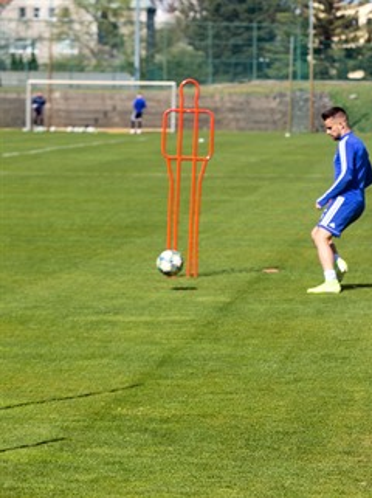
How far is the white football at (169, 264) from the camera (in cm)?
2014.1
